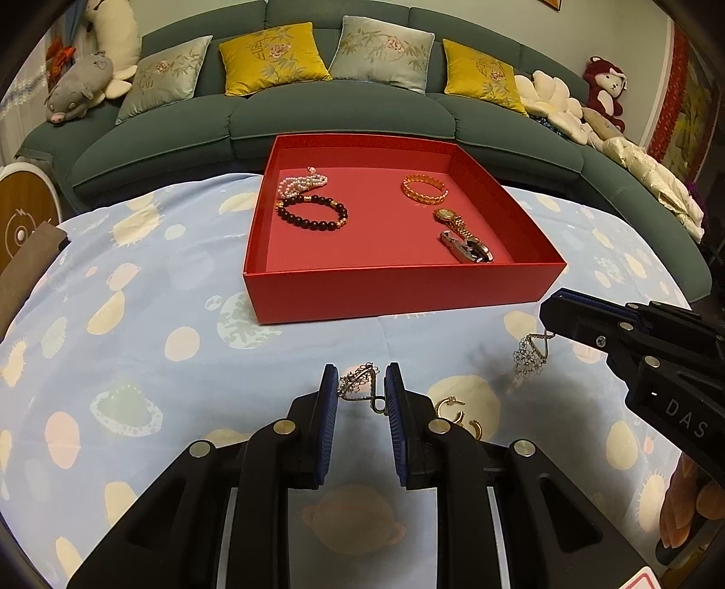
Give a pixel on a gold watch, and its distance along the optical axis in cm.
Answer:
(453,222), 26.7 cm

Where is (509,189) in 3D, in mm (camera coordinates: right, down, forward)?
(222, -176, 363)

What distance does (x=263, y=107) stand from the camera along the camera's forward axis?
0.647 metres

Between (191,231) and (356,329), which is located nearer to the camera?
(356,329)

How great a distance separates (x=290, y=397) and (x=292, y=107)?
2.710 feet

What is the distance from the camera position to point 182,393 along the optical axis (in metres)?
0.145

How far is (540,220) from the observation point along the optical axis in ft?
1.048

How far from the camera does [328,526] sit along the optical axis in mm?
111

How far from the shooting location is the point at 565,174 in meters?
0.862

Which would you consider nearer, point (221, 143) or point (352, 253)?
point (352, 253)

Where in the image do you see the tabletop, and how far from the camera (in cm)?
(136, 326), 16.5 cm

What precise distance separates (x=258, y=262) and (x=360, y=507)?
165 mm

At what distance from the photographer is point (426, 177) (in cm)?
32.8

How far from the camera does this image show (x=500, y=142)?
0.768 meters

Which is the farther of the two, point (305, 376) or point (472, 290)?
point (472, 290)

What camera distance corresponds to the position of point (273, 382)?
160 mm

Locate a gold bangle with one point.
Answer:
(425, 190)

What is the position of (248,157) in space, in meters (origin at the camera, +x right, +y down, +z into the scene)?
(-0.350, -0.447, 0.719)

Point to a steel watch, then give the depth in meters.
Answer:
(469, 247), 0.241 meters

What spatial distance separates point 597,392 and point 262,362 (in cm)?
26.6

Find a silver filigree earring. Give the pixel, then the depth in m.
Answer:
[358,385], 0.162 m

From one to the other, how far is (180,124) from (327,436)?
0.960 m

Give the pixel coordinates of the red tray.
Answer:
(394,290)
